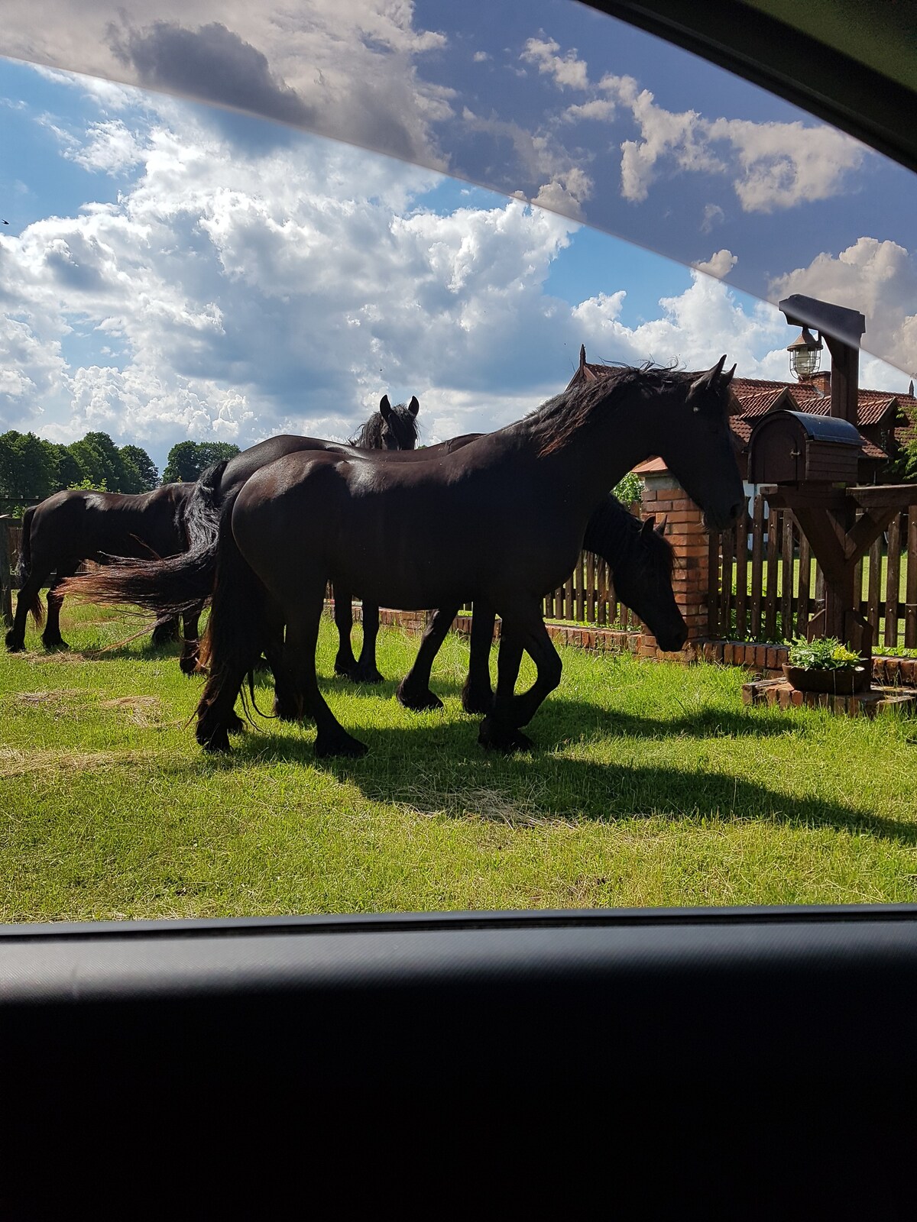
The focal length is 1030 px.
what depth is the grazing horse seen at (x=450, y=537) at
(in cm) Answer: 476.8 cm
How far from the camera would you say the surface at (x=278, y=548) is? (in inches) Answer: 191.1 in
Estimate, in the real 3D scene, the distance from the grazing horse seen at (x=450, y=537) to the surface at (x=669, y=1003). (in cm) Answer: 258.6 cm
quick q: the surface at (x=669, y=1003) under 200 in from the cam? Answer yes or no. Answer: yes
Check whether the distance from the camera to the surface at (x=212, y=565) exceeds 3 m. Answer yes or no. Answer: yes
